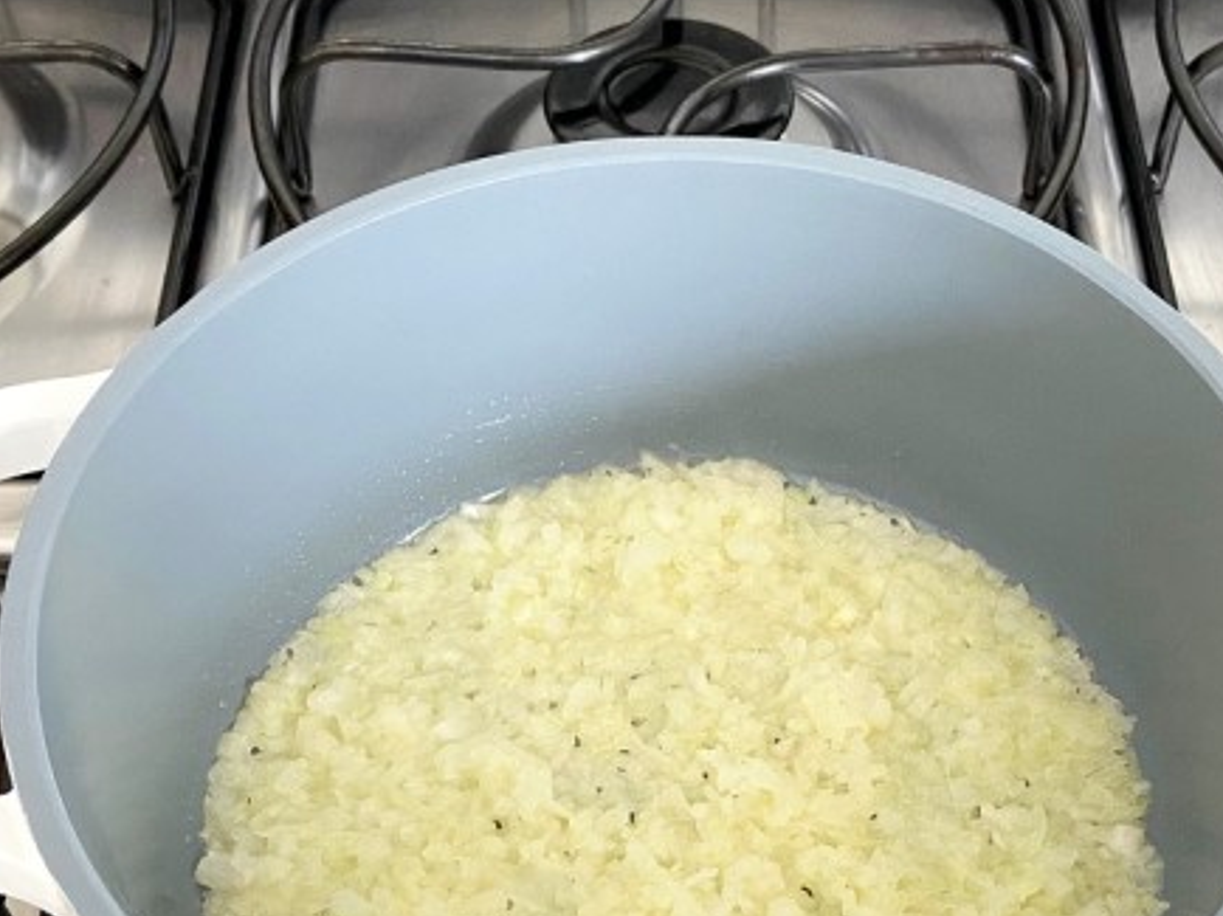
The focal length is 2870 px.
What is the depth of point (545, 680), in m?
0.649
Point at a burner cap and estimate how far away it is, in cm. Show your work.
Pixel: (666, 85)
Edges: (548, 97), (784, 80)
Apparent span = sqrt((784 - 548)^2 + (97 - 80)^2) = 237 px
Physical span: about 6.0 cm
Depth = focal length * physical span / apparent span = 2870 * 6.0 / 237 = 72.7 cm
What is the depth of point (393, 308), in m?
0.621
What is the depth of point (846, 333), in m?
0.651
